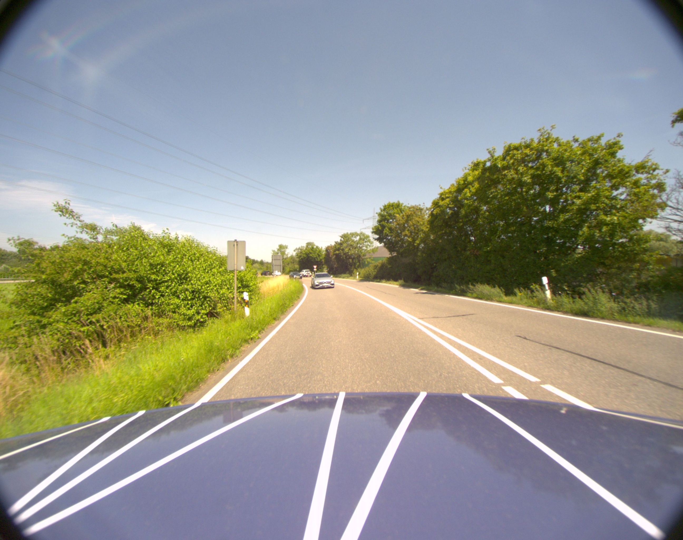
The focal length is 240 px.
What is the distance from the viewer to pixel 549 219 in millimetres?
9629

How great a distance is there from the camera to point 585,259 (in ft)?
28.7

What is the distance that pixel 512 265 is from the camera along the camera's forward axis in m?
11.5

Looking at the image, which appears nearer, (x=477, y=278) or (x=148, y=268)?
(x=148, y=268)

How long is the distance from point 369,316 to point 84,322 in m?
7.24

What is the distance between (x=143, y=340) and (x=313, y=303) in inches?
312

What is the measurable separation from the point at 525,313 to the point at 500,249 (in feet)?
22.2

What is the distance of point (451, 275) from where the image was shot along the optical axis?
1591cm

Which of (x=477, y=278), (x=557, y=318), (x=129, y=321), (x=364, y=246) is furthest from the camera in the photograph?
(x=364, y=246)

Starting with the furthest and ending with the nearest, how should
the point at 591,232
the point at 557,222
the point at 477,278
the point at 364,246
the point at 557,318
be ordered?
the point at 364,246 → the point at 477,278 → the point at 557,222 → the point at 591,232 → the point at 557,318

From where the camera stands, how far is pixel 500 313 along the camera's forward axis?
7.92 metres

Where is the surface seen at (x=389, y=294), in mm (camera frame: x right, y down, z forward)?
(2972, 1375, 15124)

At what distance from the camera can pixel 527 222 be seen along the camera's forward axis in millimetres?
10921

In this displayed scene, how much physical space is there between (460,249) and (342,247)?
26.5 m

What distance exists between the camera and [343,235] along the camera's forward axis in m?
44.0

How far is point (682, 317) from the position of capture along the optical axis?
5.86 metres

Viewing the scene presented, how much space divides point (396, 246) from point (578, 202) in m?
17.8

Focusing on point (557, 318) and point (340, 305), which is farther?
point (340, 305)

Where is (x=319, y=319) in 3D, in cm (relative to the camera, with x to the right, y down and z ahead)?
(-81, 162, 833)

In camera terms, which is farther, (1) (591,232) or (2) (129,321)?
(1) (591,232)

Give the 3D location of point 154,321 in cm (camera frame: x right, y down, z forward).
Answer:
(-501, 130, 638)

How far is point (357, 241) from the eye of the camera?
43.3 meters

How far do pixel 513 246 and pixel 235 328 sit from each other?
11.8 meters
